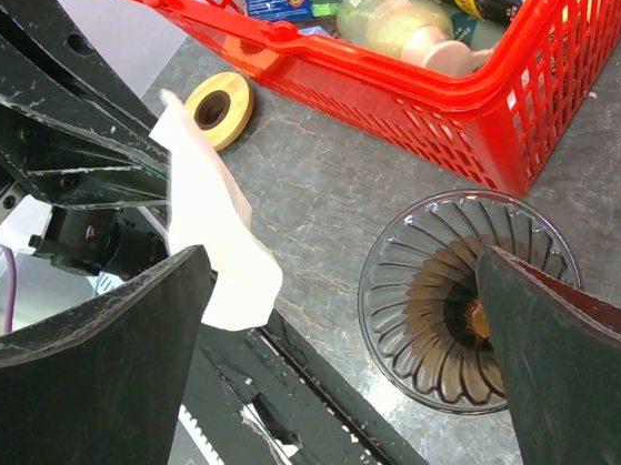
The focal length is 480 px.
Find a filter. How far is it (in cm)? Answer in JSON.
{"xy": [423, 323], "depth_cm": 27.2}
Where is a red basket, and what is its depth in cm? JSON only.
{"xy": [560, 31], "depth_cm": 26.2}
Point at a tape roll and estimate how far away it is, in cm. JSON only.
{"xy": [220, 101], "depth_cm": 65.6}
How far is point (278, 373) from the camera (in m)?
0.481
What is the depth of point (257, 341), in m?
0.505
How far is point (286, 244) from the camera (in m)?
0.537
